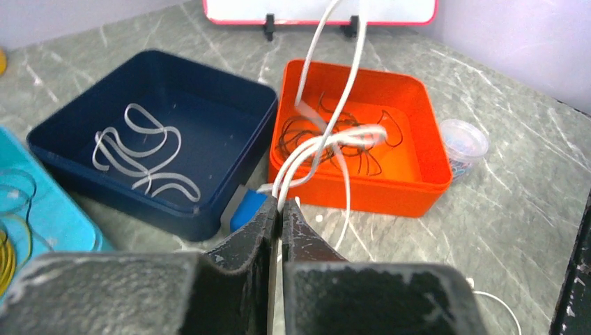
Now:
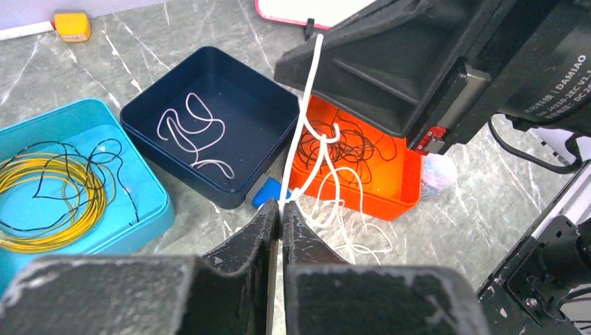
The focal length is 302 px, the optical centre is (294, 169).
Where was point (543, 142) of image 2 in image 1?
[558, 101]
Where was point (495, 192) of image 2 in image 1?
[532, 161]
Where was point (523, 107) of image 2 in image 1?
moved
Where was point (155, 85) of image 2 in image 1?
[79, 98]
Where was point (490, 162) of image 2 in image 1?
[513, 129]
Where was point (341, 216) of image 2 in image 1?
[354, 224]
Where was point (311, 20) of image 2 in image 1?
[271, 16]
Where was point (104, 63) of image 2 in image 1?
[24, 94]
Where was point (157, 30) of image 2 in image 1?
[93, 53]
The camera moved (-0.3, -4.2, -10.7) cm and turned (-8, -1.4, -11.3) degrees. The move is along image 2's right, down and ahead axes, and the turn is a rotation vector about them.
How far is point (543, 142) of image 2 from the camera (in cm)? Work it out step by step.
Match in image 1: (558, 101)
Lens distortion: small
With the camera's turn undone = (558, 101) rotated by (8, 1.4, 11.3) degrees = (593, 111)
Shift in x = 593 - 543 = 50 px
Pixels from centre = 593 - 294 = 299 px
Depth = (focal length · move right - pixels from centre · move ahead) / shift = (302 · (-0.3) - 299 · (-10.7)) / 50 = (-90.6 - (-3199.3)) / 50 = 3108.7 / 50 = 62.2 cm
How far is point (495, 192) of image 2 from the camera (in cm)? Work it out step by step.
Match in image 1: (532, 161)
Lens distortion: small
With the camera's turn undone = (532, 161) rotated by (8, 1.4, 11.3) degrees = (546, 167)
Shift in x = 546 - 495 = 51 px
Pixels from centre = 546 - 294 = 252 px
Depth = (focal length · move right - pixels from centre · move ahead) / shift = (302 · (-0.3) - 252 · (-10.7)) / 51 = (-90.6 - (-2696.4)) / 51 = 2605.8 / 51 = 51.1 cm
